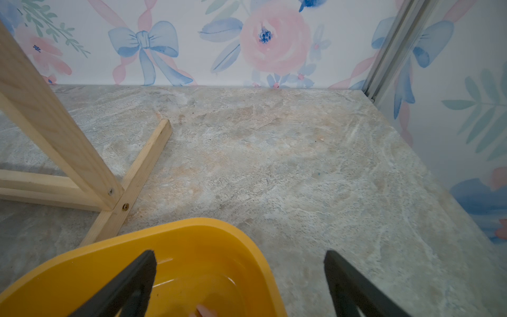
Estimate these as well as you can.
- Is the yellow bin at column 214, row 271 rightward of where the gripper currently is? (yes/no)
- No.
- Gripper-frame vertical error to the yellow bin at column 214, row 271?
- Down: 2.5in.
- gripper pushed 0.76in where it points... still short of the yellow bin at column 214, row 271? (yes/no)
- Yes.
